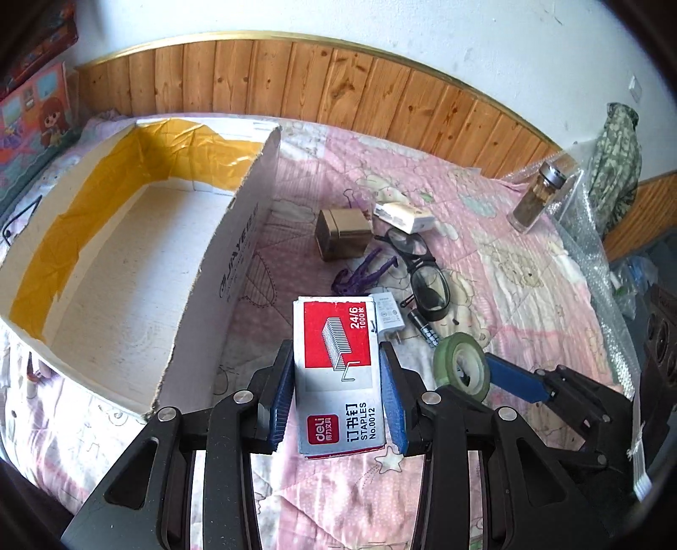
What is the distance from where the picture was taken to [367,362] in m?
0.106

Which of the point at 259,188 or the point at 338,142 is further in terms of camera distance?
the point at 338,142

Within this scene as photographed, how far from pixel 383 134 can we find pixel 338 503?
70.8cm

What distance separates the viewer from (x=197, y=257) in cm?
26.9

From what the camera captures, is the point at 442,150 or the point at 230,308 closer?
the point at 230,308

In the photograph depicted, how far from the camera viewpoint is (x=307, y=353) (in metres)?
0.104

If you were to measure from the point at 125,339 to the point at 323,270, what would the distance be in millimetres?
233

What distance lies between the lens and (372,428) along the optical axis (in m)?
0.096

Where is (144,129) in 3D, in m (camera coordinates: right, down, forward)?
(-0.260, -0.205, 0.238)

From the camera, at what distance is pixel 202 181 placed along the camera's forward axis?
0.319 metres

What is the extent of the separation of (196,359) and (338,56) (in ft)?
2.016

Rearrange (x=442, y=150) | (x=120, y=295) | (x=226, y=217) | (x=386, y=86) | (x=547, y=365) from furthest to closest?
(x=442, y=150)
(x=386, y=86)
(x=547, y=365)
(x=120, y=295)
(x=226, y=217)

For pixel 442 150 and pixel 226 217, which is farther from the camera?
pixel 442 150

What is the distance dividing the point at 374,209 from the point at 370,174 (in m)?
0.106

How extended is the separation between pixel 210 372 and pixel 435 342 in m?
0.223

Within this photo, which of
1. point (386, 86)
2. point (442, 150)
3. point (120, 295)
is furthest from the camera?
point (442, 150)

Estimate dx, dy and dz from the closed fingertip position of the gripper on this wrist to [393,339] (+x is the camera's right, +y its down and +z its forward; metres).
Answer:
(0.062, 0.029, 0.136)

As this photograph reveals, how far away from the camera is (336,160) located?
0.454 metres

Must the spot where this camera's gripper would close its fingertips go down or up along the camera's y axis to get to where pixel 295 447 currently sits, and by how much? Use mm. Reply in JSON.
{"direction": "down", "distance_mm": 104}

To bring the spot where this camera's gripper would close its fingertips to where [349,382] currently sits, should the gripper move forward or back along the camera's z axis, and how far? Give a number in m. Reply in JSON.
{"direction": "back", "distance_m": 0.029}

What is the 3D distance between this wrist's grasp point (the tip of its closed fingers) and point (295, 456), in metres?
0.124

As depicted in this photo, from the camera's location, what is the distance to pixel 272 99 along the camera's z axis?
498 mm

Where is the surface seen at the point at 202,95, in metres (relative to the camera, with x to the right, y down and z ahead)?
(-0.328, -0.457, 0.462)

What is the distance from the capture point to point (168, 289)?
238mm

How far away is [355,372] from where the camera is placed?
10.4cm

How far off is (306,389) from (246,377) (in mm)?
136

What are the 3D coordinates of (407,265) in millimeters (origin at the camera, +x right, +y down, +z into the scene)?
(95, -18, 333)
